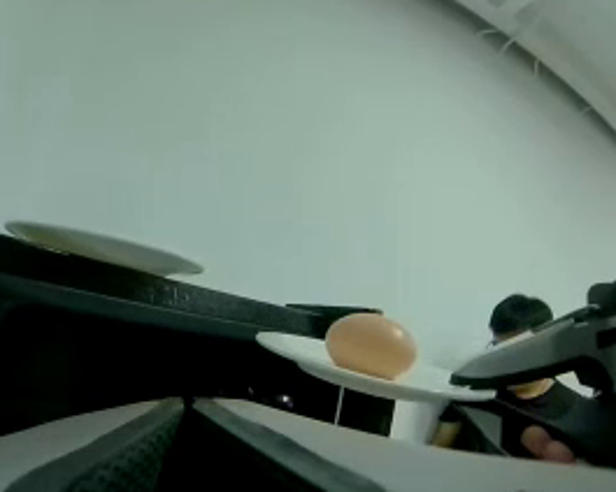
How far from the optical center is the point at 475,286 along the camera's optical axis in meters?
1.53

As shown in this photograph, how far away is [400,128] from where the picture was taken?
1.42 meters

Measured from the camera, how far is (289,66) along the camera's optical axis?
3.935 feet

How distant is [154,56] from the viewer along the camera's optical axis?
3.128ft

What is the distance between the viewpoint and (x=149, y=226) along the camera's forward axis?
89.9cm

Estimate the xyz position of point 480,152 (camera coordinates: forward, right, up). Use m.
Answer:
(1.666, 0.824, 0.424)

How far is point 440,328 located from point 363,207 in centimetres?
56.8

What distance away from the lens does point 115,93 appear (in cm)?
87.7

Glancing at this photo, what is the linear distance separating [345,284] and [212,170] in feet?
1.86

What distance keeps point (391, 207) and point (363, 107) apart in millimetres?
391

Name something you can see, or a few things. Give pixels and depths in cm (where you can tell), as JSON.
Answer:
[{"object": "noodle plate", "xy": [101, 247], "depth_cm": 17.1}, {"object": "egg plate", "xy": [312, 353]}]

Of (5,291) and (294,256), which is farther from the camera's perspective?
(294,256)

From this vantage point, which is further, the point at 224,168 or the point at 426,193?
the point at 426,193

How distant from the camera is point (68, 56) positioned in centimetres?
79.1

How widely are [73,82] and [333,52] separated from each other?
0.98 meters

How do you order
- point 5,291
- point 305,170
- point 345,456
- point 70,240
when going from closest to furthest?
point 345,456 < point 5,291 < point 70,240 < point 305,170

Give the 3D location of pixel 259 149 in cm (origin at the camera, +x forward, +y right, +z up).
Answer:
(109.6, -14.6, 30.8)

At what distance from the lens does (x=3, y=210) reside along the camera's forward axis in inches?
26.48
